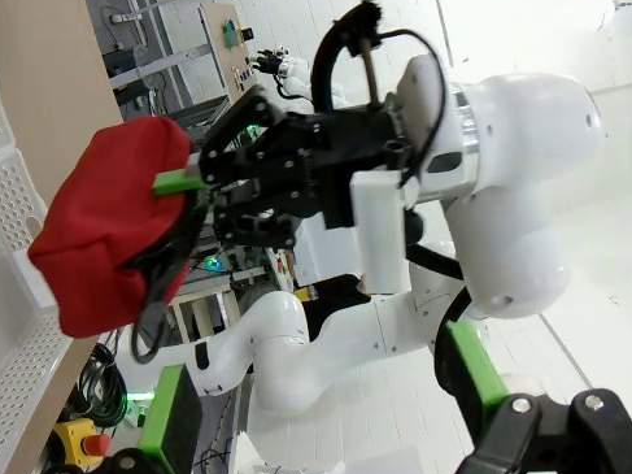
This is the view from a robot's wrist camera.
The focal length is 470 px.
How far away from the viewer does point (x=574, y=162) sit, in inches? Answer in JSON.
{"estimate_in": 12.6}
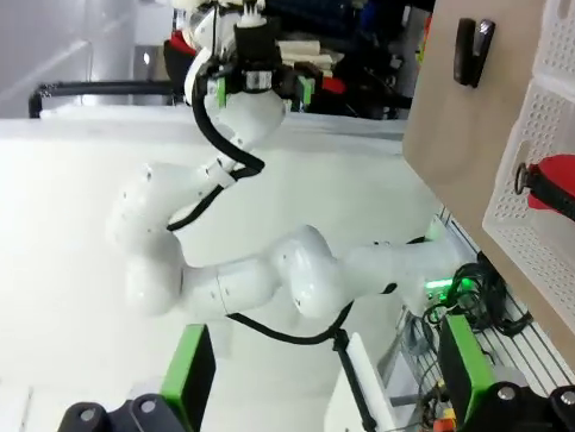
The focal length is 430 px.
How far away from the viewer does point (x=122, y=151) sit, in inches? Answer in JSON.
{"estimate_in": 67.3}
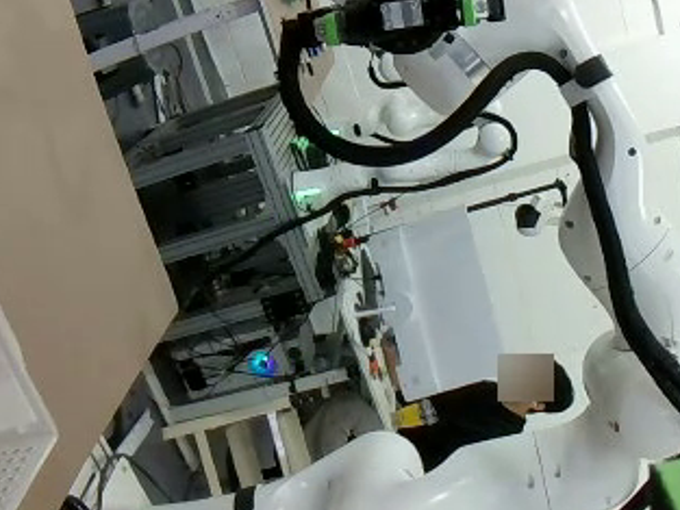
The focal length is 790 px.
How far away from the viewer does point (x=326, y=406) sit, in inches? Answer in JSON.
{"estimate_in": 109.8}
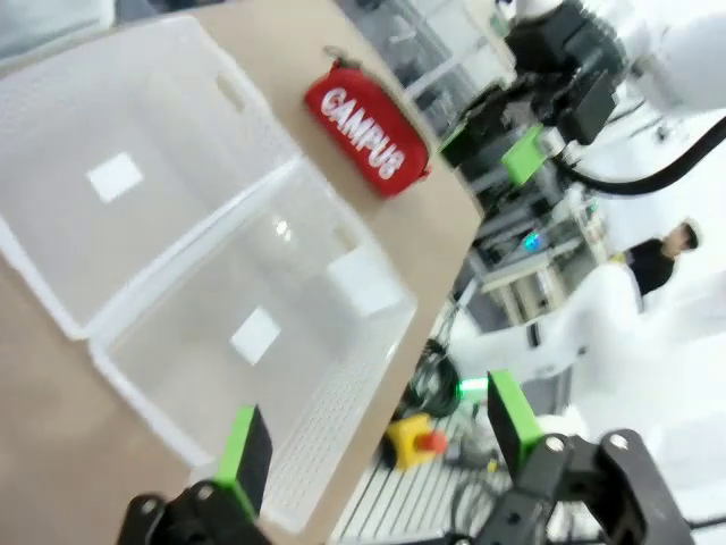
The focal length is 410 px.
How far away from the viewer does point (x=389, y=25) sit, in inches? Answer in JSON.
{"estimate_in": 117.8}
